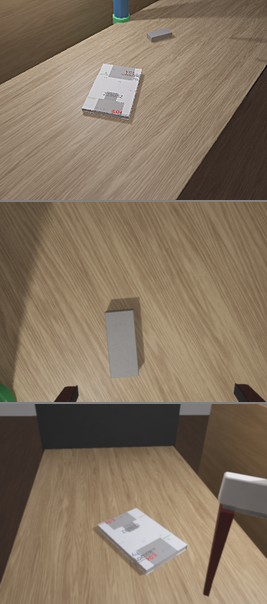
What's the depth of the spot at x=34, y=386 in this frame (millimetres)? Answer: 345 mm
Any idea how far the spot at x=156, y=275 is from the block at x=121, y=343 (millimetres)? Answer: 124 mm
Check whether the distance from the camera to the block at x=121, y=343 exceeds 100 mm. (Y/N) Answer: Y
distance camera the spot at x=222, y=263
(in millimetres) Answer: 332 mm
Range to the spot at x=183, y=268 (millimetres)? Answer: 333 mm
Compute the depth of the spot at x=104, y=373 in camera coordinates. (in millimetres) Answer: 343 mm
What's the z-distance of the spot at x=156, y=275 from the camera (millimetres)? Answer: 334 mm
